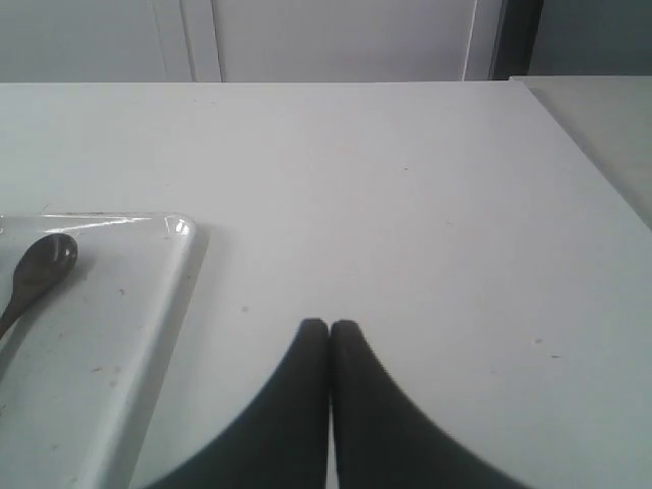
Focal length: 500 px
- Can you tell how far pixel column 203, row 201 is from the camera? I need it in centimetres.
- It's roughly 47.4 centimetres from the lens.
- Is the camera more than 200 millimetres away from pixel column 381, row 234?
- yes
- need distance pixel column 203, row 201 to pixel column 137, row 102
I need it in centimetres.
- It's about 27.8 centimetres.
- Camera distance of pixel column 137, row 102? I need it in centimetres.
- About 67.3 centimetres.
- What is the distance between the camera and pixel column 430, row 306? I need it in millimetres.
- 360 millimetres.
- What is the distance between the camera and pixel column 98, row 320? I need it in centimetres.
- Pixel column 98, row 320 sits about 34.7 centimetres away.
